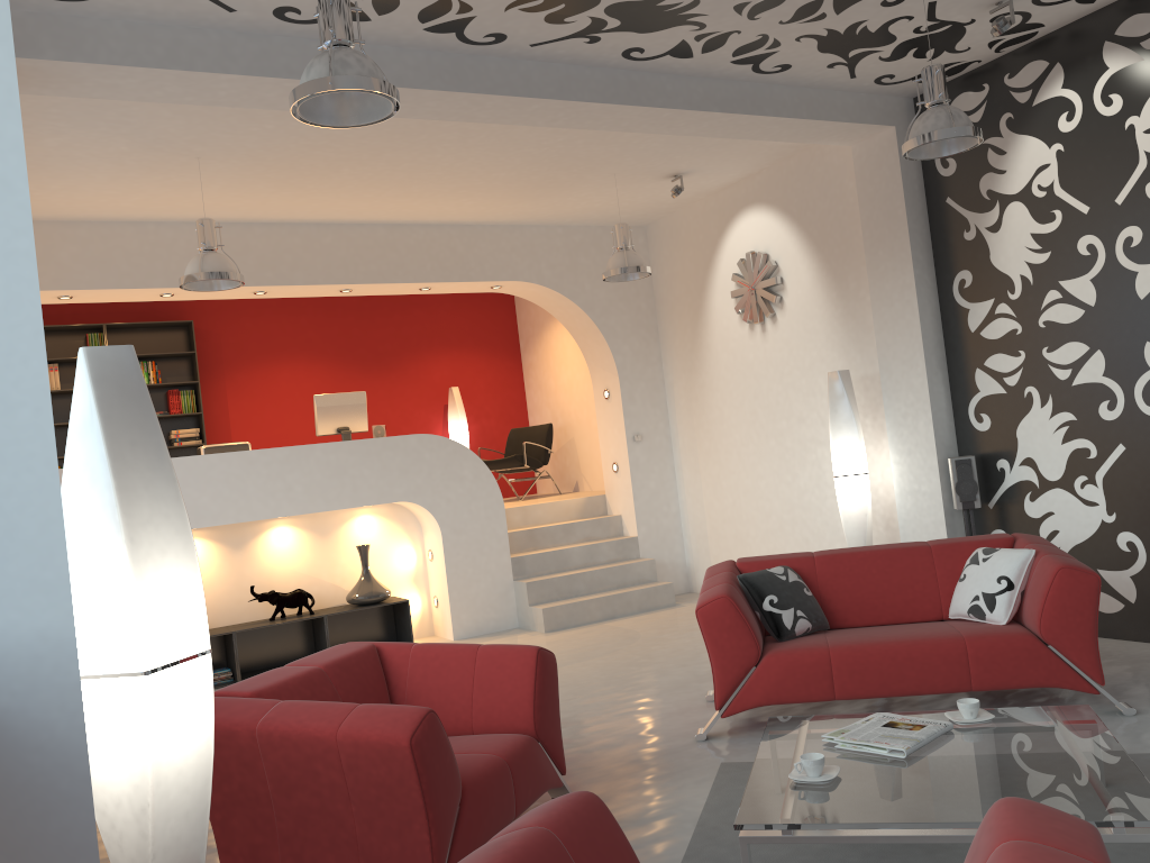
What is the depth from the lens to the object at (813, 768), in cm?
319.7
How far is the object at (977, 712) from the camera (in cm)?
360.2
